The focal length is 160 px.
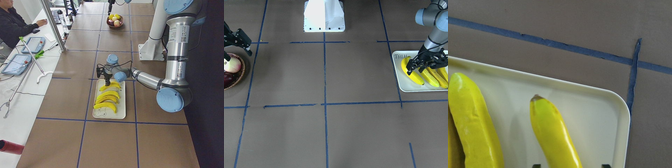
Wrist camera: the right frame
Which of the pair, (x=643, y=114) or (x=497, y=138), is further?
(x=643, y=114)

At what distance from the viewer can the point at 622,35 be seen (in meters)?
0.238

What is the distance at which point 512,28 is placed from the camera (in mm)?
227

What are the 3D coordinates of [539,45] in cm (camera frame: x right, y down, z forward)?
(-2.8, -5.4, 22.6)

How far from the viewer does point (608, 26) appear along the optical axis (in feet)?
0.784

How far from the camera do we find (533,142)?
0.668 feet

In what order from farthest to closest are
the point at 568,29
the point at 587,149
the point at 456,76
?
the point at 568,29
the point at 587,149
the point at 456,76

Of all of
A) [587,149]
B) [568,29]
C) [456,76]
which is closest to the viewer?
[456,76]

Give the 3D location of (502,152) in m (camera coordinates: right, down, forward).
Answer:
(-0.070, 0.083, 0.199)

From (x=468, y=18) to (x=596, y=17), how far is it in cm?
18.1

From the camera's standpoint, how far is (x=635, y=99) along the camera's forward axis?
0.225m

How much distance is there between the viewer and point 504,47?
0.728ft

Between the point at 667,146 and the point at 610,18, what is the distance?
0.645ft

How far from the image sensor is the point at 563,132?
0.172 m

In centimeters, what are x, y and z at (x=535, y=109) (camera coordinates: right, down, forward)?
(-2.6, 2.7, 17.8)

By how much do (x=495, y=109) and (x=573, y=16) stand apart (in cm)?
17.0

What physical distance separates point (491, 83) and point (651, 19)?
9.84 inches

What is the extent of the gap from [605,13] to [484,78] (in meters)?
0.196

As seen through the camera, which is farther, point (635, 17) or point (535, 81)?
point (635, 17)

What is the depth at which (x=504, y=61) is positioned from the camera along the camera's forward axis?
0.718 ft

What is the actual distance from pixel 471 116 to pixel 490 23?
13.0cm

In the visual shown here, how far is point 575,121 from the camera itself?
0.212 m

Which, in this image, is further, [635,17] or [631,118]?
[635,17]
